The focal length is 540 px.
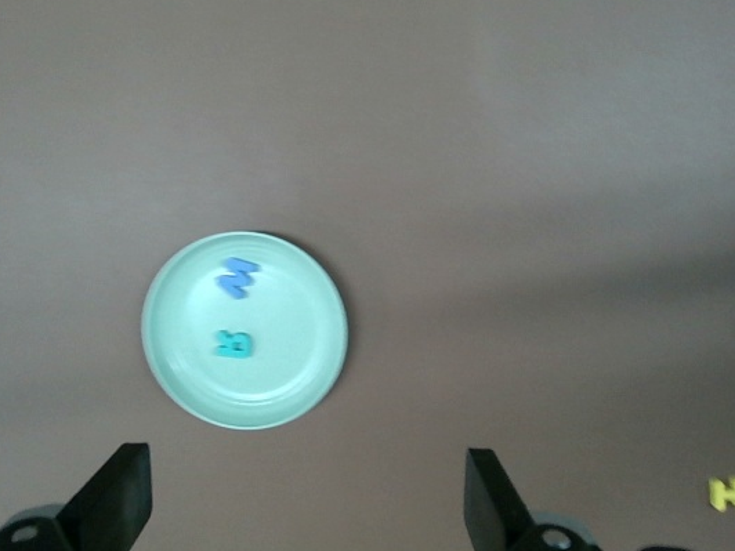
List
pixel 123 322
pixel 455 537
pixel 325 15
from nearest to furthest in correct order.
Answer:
pixel 325 15 → pixel 123 322 → pixel 455 537

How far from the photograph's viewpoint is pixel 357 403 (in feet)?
1.834

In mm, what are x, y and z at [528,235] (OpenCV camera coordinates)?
(160, -40, 541)

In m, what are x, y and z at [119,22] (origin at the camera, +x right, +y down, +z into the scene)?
(-0.242, -0.247, 0.505)

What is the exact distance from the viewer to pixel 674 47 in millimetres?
521

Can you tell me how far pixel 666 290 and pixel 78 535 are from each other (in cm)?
57.3

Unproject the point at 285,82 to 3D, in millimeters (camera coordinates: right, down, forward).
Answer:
(-80, -189, 516)

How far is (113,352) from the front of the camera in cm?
54.7

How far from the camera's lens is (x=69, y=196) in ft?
1.723

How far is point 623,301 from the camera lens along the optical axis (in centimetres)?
55.2

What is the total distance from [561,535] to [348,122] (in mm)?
465

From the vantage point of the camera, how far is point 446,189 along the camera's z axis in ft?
1.749

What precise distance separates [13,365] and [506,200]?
1.768ft

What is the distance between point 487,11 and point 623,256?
275 millimetres

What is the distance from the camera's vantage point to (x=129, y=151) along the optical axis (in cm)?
52.1

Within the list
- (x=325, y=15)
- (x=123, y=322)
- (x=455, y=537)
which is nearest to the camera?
(x=325, y=15)

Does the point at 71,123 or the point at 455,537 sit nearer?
the point at 71,123

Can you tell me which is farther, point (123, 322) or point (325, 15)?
point (123, 322)

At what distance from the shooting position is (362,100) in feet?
1.707

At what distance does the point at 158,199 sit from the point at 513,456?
1.485ft

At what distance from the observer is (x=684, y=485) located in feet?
1.900

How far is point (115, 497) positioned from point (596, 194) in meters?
0.519
